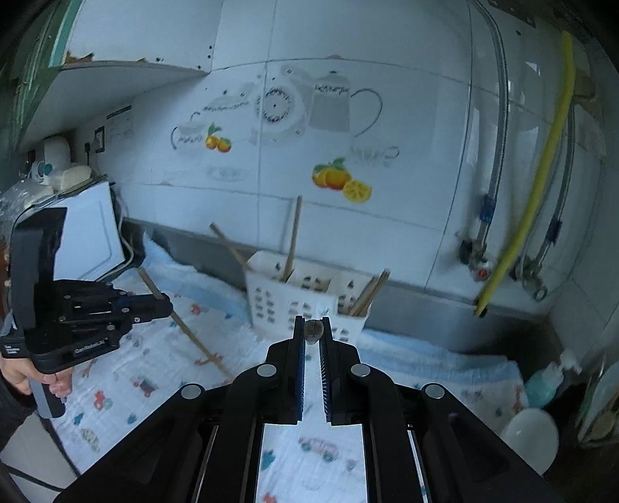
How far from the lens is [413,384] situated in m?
0.337

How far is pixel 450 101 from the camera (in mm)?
265

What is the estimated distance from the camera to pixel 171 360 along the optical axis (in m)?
0.335

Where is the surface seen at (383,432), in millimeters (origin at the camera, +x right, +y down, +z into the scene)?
(20, 48, 49)

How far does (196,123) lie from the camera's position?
404mm

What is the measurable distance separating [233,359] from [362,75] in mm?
497

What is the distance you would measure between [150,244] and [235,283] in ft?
0.819

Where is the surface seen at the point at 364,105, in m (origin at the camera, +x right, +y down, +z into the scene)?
(0.083, -0.220, 0.312)

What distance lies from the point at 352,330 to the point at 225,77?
19.49 inches

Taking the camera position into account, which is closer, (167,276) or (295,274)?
(295,274)

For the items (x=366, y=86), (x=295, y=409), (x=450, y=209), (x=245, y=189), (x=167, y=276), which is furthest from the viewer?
(x=167, y=276)

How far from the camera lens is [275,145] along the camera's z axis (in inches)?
15.03

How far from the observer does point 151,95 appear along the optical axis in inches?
15.64

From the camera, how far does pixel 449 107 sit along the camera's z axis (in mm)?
269

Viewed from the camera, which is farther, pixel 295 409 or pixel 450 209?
pixel 450 209

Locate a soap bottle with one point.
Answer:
[546, 383]

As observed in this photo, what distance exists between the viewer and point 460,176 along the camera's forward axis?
30.8 cm

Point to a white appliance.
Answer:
[93,231]

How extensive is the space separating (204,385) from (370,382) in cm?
34.0
